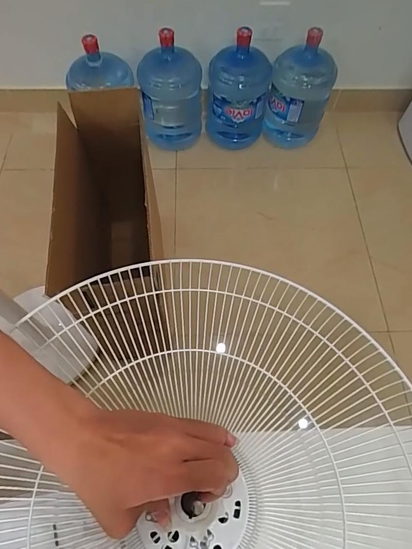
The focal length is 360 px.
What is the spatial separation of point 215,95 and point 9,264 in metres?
1.31

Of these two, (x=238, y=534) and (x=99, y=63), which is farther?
(x=99, y=63)

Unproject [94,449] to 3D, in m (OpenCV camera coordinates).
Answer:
(-0.088, 0.138, 0.285)

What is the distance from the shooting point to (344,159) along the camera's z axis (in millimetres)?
1553

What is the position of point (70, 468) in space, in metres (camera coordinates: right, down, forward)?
(-0.106, 0.151, 0.282)

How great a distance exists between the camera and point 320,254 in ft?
4.67

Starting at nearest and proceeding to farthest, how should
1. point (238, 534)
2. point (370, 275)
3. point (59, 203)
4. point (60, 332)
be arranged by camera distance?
point (238, 534)
point (60, 332)
point (370, 275)
point (59, 203)

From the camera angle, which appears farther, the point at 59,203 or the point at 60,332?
the point at 59,203

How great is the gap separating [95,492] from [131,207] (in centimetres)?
130.4

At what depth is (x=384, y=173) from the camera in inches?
62.27

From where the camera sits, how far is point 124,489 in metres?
0.27

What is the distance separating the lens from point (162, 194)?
1.62 m

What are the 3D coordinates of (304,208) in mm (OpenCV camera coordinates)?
(411, -276, 1508)

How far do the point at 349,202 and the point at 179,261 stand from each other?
1.27 metres

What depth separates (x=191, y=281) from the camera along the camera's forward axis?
0.40 metres

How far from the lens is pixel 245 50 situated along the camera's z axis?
4.315 feet

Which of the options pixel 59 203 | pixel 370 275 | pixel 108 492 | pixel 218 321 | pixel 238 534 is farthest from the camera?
pixel 59 203

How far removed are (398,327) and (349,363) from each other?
107.1 centimetres

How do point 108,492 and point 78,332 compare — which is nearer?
point 108,492

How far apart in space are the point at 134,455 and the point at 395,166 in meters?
1.70

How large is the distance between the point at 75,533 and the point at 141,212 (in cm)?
127.4

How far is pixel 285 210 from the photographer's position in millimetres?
1505

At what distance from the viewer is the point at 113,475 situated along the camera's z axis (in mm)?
277
